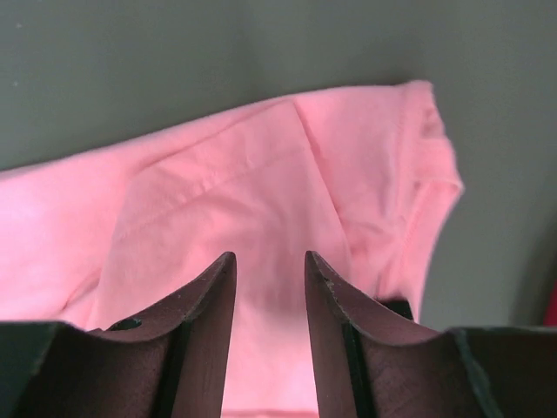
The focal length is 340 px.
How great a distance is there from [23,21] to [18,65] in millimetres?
21

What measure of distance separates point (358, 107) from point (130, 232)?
0.125m

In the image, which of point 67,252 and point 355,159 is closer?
point 355,159

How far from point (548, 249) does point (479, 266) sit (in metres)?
0.034

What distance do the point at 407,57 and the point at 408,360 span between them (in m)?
0.151

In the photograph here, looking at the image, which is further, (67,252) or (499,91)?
(67,252)

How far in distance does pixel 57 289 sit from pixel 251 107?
145 mm

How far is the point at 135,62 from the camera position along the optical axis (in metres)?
0.165

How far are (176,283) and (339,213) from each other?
8.9 cm

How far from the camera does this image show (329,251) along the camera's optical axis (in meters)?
0.165

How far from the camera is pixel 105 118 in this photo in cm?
17.1

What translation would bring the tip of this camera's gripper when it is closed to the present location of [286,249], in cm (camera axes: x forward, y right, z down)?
(2.0, 0.8, -0.2)

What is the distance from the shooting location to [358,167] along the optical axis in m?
0.157

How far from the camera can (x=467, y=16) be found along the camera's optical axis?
0.151 metres

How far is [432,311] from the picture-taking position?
0.589 ft

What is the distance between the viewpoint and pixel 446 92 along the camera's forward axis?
6.22 inches

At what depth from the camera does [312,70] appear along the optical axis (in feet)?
0.526

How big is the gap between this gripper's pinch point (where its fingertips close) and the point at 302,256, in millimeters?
25

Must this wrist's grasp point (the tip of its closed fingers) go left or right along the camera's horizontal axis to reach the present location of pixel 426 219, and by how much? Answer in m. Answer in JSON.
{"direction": "right", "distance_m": 0.076}

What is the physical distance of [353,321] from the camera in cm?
7.5

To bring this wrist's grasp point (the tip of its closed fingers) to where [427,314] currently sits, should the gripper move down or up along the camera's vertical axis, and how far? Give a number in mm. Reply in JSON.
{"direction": "down", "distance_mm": 35}

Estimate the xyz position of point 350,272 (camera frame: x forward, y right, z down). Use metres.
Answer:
(0.167, 0.035, 0.029)

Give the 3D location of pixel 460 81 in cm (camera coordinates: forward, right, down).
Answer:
(15.7, 8.5, -6.1)

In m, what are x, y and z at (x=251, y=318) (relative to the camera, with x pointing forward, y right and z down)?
(0.175, -0.014, 0.055)
